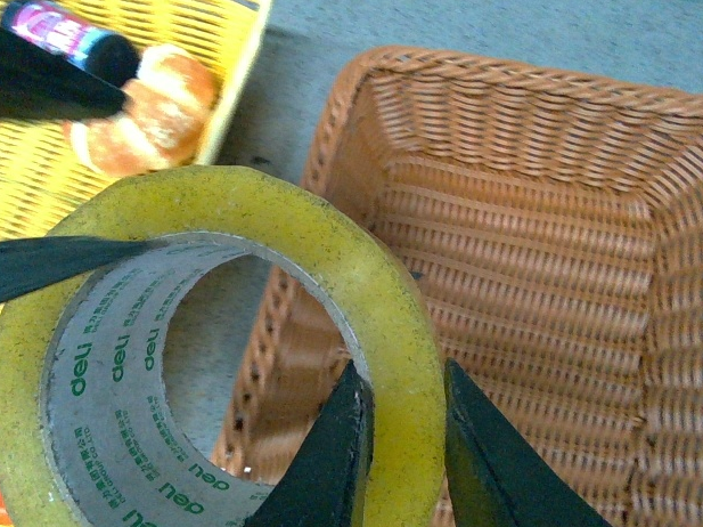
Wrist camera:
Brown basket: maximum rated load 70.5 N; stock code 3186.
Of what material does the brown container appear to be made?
Woven wicker or wicker-like plastic

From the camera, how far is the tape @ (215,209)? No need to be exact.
4 inches

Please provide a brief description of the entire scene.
A gripper with dark fingers holds a large roll of yellowish tape in the foreground. Behind it, an empty brown basket rests on a grey surface. A yellow basket at the upper left contains an orange and white item and a dark cylindrical object with a colourful label.

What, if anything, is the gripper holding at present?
A roll of tape

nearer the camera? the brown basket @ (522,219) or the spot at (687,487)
The spot at (687,487)

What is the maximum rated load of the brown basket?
The maximum rated load of the brown basket is 70.5 N.

